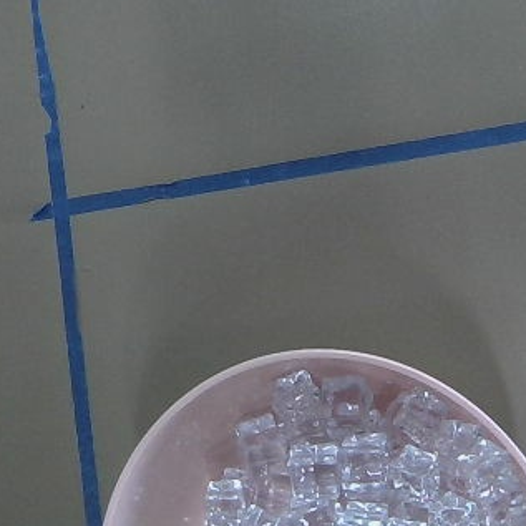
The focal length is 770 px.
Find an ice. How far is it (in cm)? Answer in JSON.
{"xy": [415, 413], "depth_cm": 36.8}
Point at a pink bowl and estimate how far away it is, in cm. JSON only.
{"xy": [153, 521], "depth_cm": 36.4}
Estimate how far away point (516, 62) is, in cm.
41.6
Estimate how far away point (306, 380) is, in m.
0.375
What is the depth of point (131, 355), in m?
0.441
